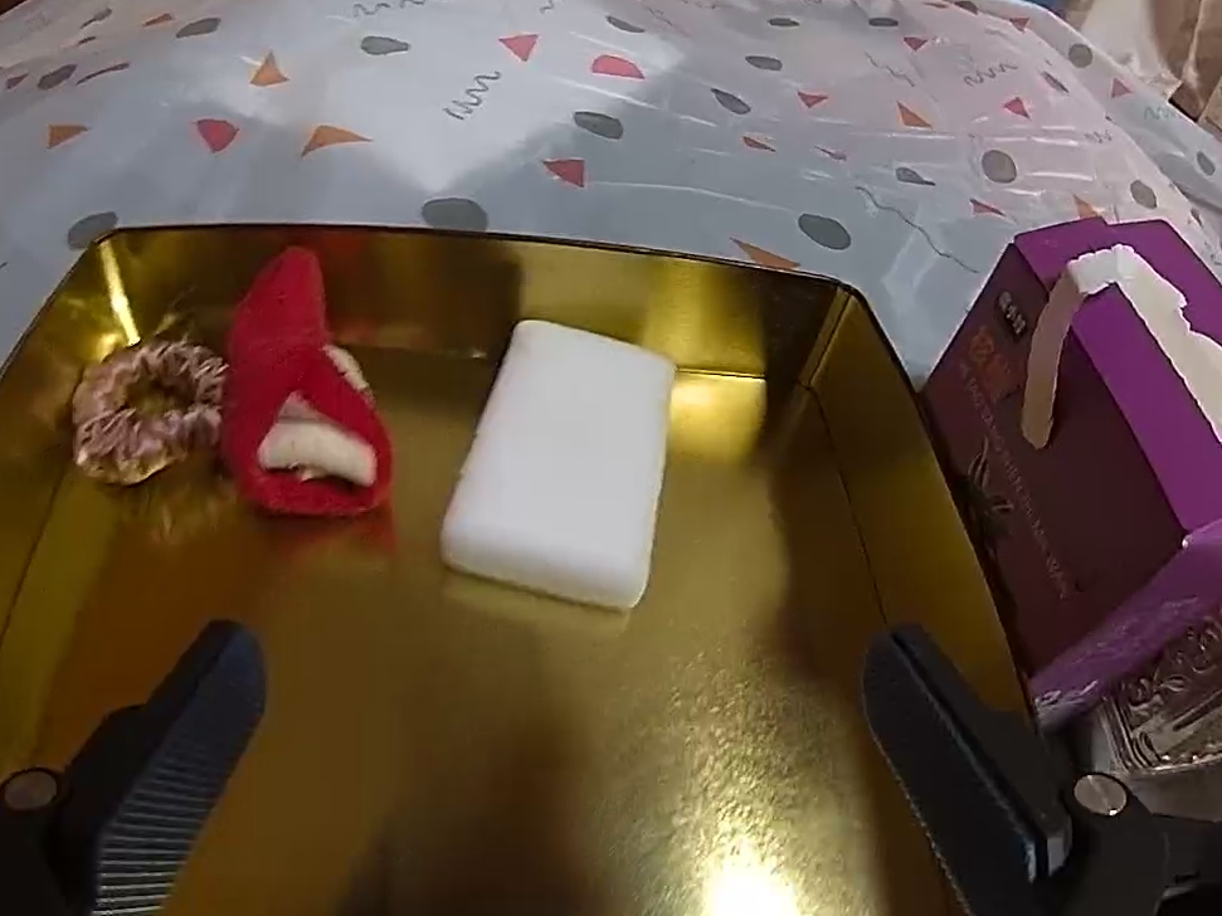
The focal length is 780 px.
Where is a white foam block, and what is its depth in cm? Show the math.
Pixel: (558, 490)
Edges: (475, 438), (659, 488)
Size in pixels = sqrt((659 - 475)^2 + (488 - 438)^2) = 191 px
Actual size ≈ 5.7 cm
Depth = focal length * actual size / size in pixels = 780 * 5.7 / 191 = 23.3 cm
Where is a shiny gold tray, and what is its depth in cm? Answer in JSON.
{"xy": [530, 876], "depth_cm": 16.7}
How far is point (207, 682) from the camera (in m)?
0.087
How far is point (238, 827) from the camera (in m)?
0.162
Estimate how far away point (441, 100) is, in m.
0.408
